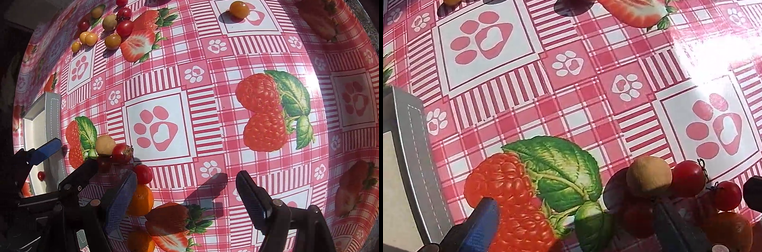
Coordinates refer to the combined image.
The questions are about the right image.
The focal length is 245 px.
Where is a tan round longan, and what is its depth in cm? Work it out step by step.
Pixel: (648, 176)
Endpoints: (649, 155), (649, 198)
Size in the image = 198 − 155 = 43 px
True size ≈ 2.4 cm
Depth = focal length × true size / size in the image = 245 × 2.4 / 43 = 13.7 cm
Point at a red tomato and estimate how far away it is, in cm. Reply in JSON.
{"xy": [687, 177], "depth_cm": 12.9}
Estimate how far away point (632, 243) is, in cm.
14.0
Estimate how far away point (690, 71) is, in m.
0.153
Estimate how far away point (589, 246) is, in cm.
13.9
